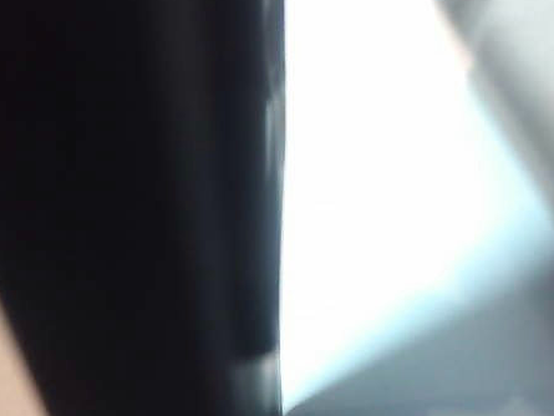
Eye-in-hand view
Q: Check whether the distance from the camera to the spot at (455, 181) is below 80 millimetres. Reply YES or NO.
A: NO.
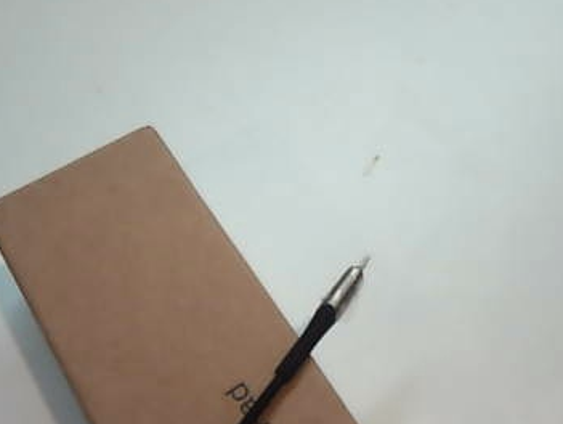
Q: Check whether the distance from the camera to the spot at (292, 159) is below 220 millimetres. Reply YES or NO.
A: NO.
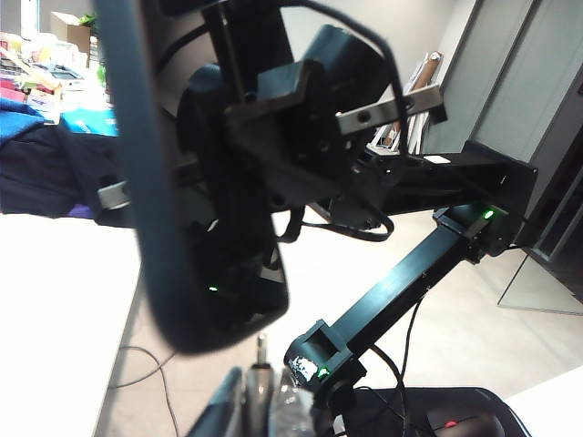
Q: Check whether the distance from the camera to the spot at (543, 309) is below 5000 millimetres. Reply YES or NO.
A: YES.
